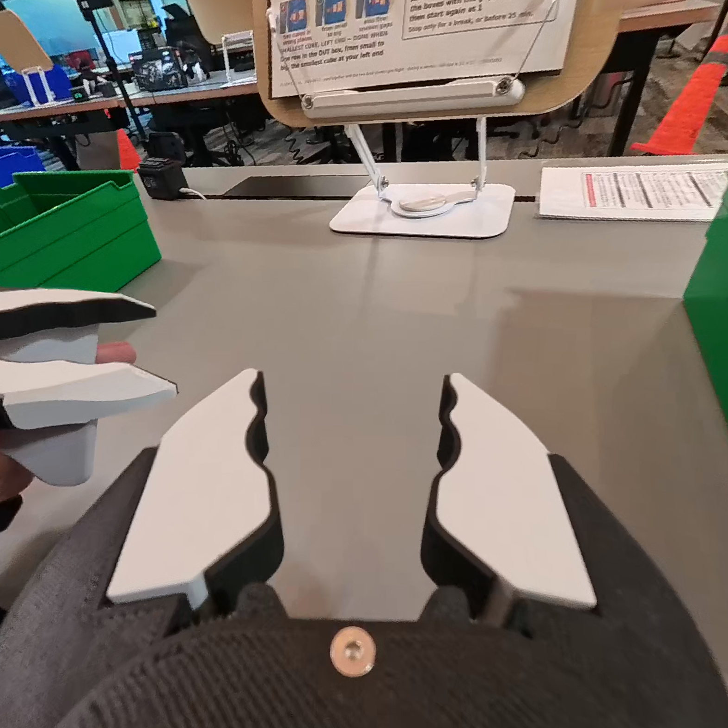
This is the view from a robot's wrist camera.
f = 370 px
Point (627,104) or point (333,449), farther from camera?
point (627,104)
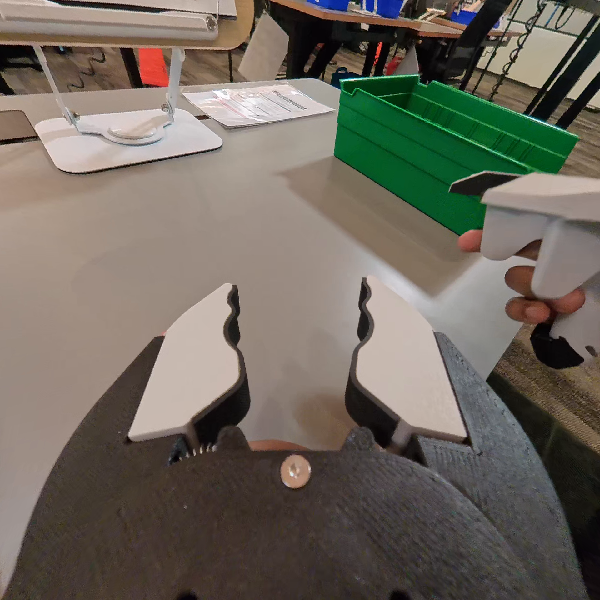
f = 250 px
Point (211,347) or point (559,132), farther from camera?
point (559,132)
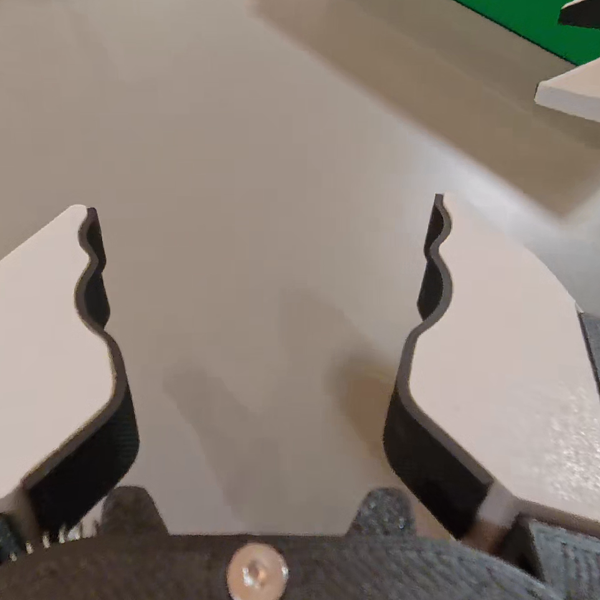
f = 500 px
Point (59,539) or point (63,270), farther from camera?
point (63,270)
